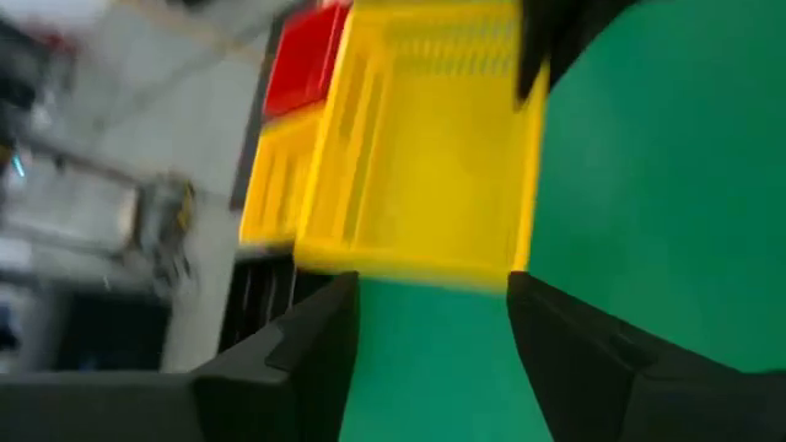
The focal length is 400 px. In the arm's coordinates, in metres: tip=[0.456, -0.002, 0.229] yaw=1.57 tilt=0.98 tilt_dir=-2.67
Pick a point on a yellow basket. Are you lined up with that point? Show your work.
Yellow basket: at (419, 203)
Where the gripper would land if lowered straight down: (593, 378)
Error right in the image: about -0.062 m
Error up in the image: about 0.099 m
Image right, in the arm's axes = (cos(yaw), sin(yaw)) = (cos(1.57), sin(1.57)) = (0.001, 1.000)
Image up, in the arm's axes = (-sin(yaw), cos(yaw)) = (-1.000, 0.001)
Move = error right * image right + error up * image up = -0.062 * (0.001, 1.000) + 0.099 * (-1.000, 0.001) = (-0.099, -0.062) m
New position = tip + move = (0.456, -0.002) + (-0.099, -0.062) = (0.357, -0.064) m
Distance to move = sqrt((-0.099)^2 + (-0.062)^2) = 0.117 m
Lined up (within 0.02 m)? 0.117 >= 0.02, so no
